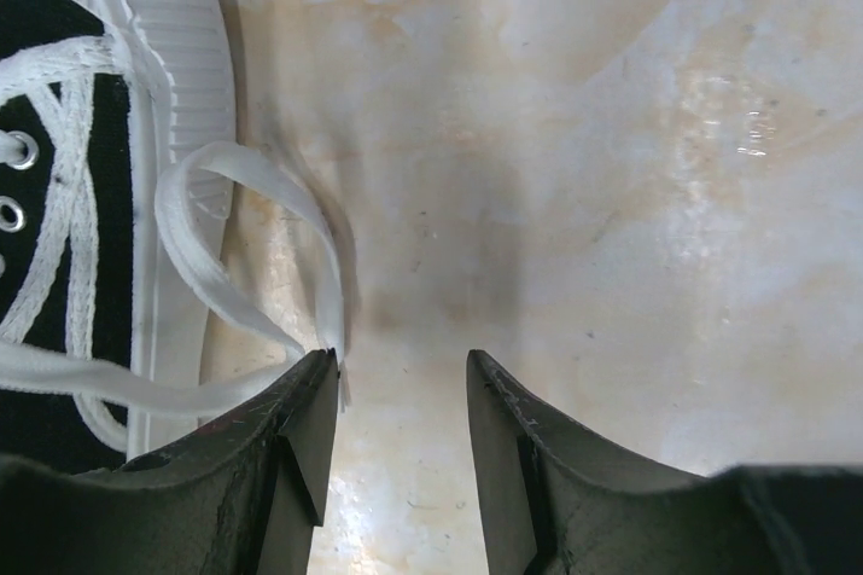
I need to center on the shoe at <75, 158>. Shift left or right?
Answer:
left
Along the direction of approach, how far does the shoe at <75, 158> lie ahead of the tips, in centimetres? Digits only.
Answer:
1.8
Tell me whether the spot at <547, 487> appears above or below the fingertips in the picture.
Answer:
below
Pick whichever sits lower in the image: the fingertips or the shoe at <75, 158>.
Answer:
the fingertips
